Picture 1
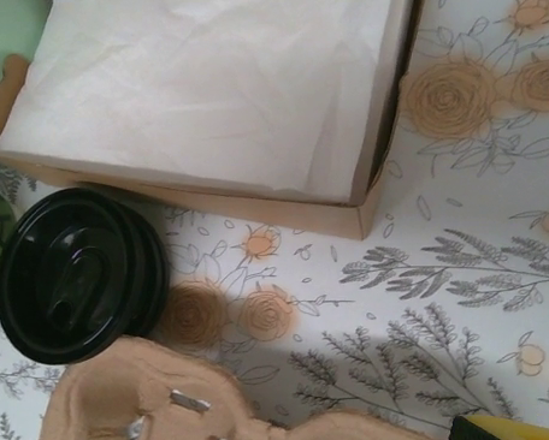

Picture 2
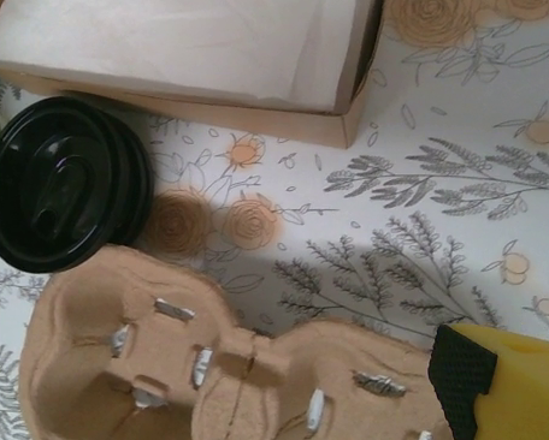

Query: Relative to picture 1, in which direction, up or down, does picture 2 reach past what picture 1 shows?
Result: down
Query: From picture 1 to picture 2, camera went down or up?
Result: down
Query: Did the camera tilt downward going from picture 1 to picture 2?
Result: yes
